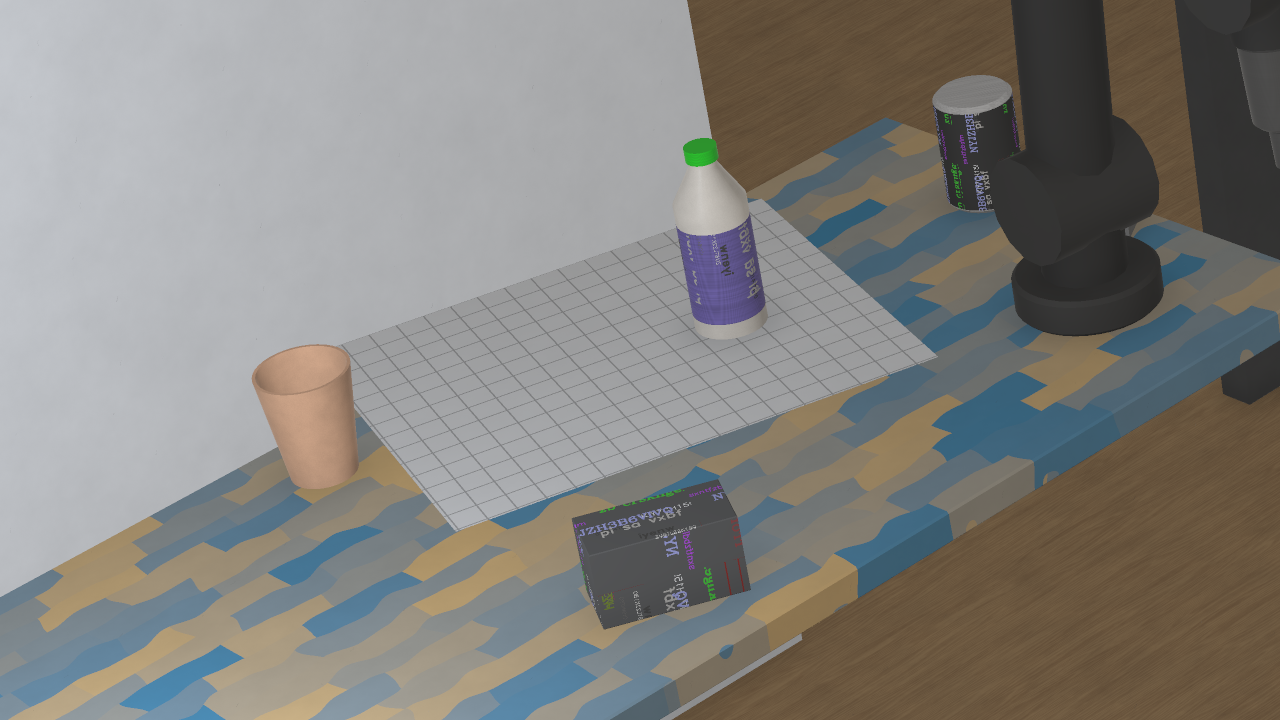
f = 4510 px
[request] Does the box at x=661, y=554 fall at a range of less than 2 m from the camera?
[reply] No
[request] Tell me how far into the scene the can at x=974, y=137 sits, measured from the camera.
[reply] 4.14 m
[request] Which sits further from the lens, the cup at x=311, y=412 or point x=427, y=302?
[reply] Point x=427, y=302
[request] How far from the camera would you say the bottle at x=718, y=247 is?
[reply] 4.01 m
